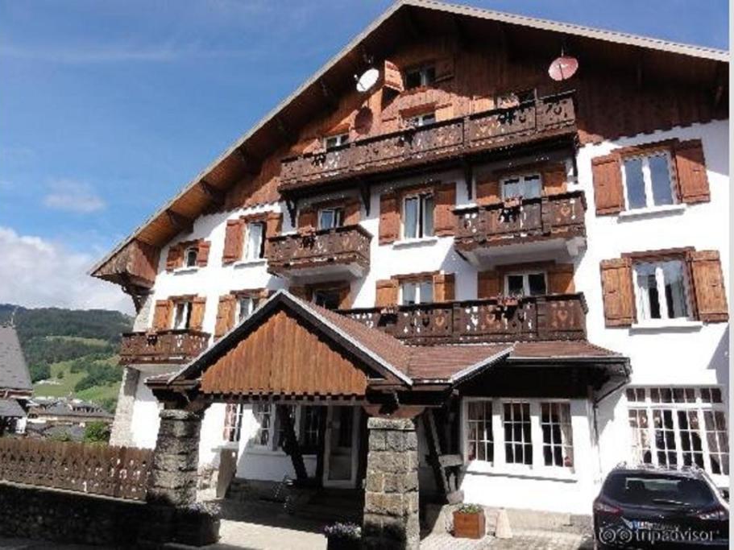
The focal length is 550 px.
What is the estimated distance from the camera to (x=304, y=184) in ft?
65.6

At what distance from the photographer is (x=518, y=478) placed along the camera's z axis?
544 inches

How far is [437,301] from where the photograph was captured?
16.7m

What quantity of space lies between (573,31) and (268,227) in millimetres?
12312

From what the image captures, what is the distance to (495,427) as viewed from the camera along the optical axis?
14515 millimetres

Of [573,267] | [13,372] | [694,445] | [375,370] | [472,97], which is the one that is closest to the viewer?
[375,370]

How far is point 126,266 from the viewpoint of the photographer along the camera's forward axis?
72.5 feet

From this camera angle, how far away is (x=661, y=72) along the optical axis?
15.6m

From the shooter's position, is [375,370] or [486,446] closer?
[375,370]

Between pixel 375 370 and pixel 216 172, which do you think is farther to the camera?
pixel 216 172

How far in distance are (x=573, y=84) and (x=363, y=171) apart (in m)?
7.16

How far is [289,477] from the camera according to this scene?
56.7 feet

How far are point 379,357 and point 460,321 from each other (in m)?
6.35

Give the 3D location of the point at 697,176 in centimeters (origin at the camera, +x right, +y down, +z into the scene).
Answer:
(864, -257, 1447)

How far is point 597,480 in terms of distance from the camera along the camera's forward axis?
13164mm

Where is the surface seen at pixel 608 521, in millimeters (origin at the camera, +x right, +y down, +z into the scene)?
(3577, 3650, 8173)

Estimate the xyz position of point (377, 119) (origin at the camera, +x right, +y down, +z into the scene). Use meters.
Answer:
(0.39, -5.81, 20.52)

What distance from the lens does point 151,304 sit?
900 inches

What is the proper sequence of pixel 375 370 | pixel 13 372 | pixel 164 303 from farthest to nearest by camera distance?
1. pixel 13 372
2. pixel 164 303
3. pixel 375 370

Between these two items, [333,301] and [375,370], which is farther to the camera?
[333,301]

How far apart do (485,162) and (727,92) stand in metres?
6.51

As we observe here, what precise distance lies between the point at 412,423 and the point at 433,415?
5697 mm

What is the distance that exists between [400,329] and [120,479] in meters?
8.19
